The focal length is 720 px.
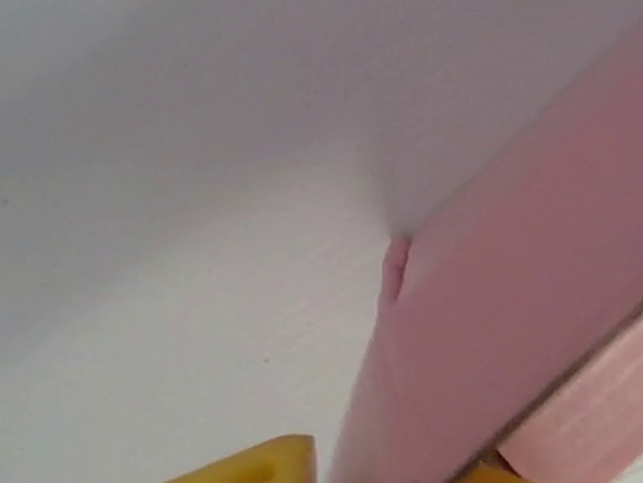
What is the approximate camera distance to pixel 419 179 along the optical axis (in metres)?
0.196

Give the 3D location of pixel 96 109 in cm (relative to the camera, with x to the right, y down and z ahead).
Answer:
(-6.3, -3.7, 20.2)

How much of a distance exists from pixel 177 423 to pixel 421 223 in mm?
90

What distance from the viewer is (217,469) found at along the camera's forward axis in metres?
0.082

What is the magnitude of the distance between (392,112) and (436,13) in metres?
0.029

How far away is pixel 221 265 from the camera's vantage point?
0.205 metres

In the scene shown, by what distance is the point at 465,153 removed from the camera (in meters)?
0.193

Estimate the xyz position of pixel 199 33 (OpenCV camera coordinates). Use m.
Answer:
(-0.033, -0.057, 0.196)

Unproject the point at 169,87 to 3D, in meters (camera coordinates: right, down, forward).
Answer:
(-0.042, -0.043, 0.199)

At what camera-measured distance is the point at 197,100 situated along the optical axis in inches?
7.83

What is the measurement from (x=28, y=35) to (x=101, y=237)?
6.0cm

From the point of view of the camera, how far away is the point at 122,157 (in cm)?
20.4

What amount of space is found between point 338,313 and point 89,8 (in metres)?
0.109

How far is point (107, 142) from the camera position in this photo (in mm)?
203

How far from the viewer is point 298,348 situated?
20.5 centimetres

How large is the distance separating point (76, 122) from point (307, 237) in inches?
2.86

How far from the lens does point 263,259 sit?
20.4 cm

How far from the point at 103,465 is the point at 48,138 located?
3.76 inches
